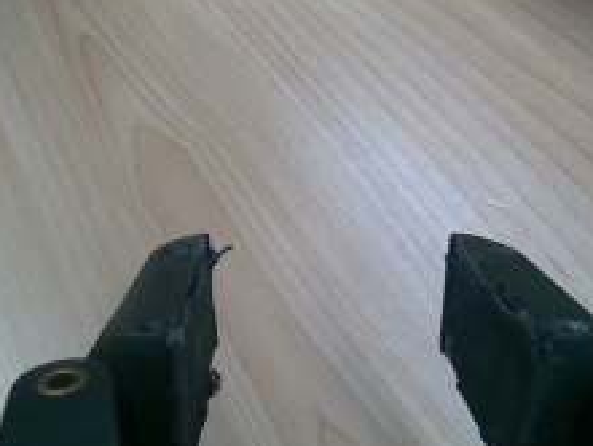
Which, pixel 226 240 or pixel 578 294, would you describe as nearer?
pixel 578 294

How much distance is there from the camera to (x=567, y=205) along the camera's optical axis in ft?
0.576

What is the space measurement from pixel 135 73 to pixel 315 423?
5.96 inches

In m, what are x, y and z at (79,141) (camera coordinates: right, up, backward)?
(-0.083, 0.031, -0.222)

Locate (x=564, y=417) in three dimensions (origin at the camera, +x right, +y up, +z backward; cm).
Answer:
(3.4, -2.4, -7.3)

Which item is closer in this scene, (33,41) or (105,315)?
(105,315)

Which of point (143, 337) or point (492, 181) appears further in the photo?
point (492, 181)

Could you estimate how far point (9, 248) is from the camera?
20.6 centimetres

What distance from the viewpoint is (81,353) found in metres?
0.183

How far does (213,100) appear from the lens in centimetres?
21.8

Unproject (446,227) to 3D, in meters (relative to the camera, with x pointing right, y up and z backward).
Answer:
(0.046, -0.001, -0.179)

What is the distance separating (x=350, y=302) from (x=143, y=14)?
0.506ft

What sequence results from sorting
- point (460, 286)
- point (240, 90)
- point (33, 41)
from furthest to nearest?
point (33, 41) → point (240, 90) → point (460, 286)

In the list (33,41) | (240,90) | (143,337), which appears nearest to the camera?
(143,337)

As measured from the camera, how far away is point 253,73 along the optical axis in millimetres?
220

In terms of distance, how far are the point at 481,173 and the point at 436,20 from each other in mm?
66

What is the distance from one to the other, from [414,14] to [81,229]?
14.4cm

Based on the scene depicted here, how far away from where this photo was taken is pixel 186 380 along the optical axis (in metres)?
0.076

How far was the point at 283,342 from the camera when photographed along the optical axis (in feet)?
0.566

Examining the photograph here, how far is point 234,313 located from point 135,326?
108 mm

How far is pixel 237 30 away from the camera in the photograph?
0.232m

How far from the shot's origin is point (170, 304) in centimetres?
7.8

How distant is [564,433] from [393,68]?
0.159 metres
